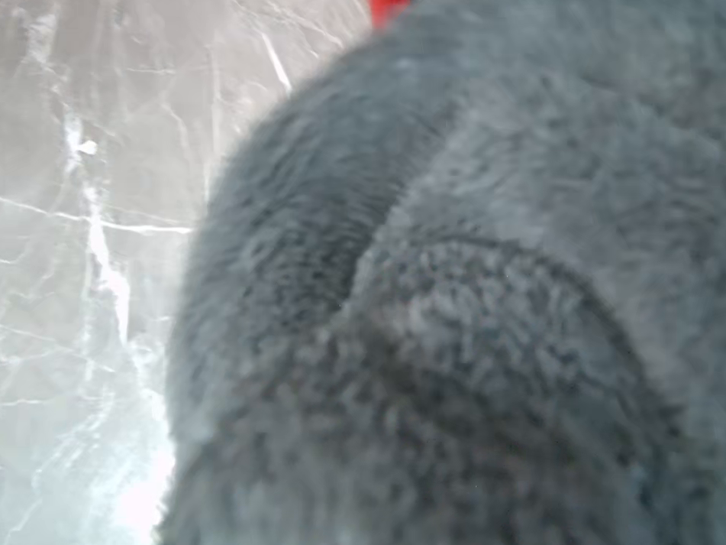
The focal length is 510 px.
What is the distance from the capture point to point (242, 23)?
25.0cm

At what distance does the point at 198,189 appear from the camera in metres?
0.238

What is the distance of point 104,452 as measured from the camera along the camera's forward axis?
0.227 meters

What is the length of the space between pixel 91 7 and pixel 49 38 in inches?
0.96

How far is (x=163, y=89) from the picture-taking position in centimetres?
25.3

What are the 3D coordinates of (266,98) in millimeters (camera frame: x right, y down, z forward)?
(-41, -74, 238)

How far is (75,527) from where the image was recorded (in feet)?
0.734

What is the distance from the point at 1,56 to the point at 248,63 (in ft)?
0.418

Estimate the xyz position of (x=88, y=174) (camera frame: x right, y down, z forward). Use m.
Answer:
(-0.120, -0.042, 0.254)

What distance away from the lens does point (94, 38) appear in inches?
10.59

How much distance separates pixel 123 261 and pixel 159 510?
0.095 metres

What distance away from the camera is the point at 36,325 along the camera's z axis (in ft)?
0.805

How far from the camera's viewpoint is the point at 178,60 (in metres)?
0.255
